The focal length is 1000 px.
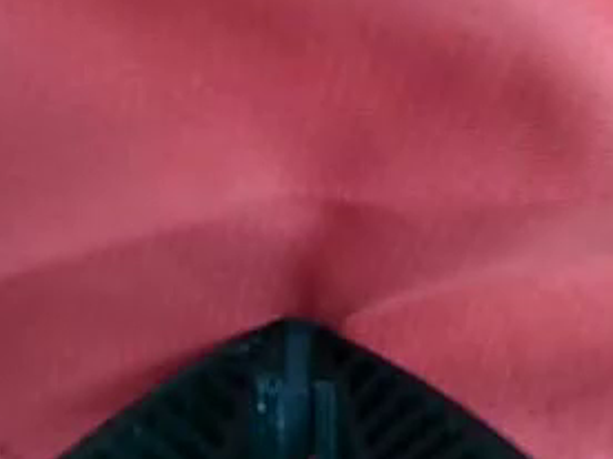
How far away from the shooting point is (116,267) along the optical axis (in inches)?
4.97

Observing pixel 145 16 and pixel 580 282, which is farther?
pixel 580 282

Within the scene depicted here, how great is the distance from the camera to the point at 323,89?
0.122 meters

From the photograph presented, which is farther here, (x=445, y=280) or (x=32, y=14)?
(x=445, y=280)

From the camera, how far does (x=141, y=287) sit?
0.419 ft

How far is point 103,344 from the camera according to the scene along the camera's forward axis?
129mm

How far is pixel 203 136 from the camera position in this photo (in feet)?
0.402

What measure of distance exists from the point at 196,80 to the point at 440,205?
0.118 ft

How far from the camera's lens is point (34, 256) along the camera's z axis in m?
0.123

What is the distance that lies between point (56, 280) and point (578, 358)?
0.249 ft

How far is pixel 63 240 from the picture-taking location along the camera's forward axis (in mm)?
123

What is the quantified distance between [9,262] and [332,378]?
0.041 m

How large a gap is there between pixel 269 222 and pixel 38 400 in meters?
0.037

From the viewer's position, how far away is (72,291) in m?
0.126

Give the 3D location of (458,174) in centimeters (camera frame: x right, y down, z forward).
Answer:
(2.0, -0.7, 13.0)

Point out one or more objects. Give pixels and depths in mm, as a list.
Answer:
- fabric (314, 9): 116 mm

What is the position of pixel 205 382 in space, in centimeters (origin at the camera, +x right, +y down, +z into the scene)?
(-1.2, 1.8, 11.6)
